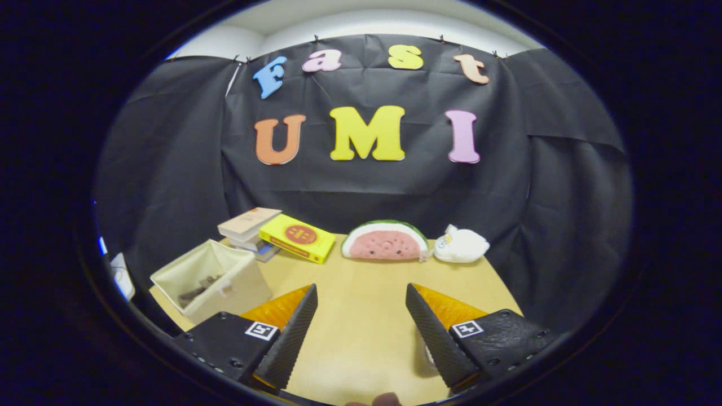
> Depth comparison between point <271, 200> and the table at <361, 338>: which is farther?
1. the table at <361, 338>
2. point <271, 200>
2. point <271, 200>
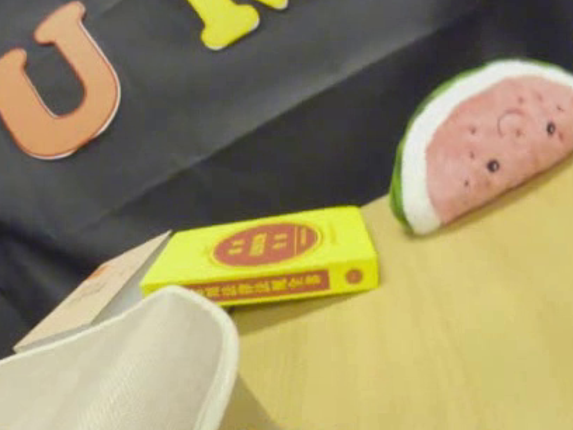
> Depth comparison between point <431, 259> and point <84, 193>: which is farther?
1. point <431, 259>
2. point <84, 193>
2. point <84, 193>
